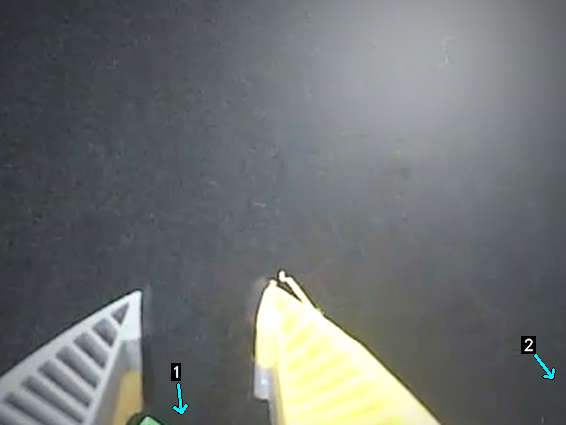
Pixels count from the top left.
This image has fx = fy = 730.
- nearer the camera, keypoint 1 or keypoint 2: keypoint 1
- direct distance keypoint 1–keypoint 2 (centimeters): 11.8
